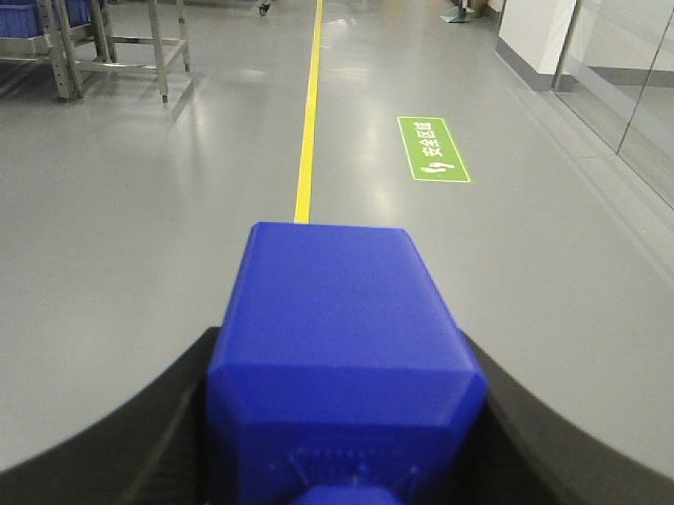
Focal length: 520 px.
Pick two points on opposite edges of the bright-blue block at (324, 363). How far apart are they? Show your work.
True size ≈ 4.6 cm
Endpoints: (210, 363), (477, 363)
Size in the image = 477 - 210 = 267 px
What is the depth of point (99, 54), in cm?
331.9
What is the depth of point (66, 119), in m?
2.666
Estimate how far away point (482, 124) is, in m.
2.944
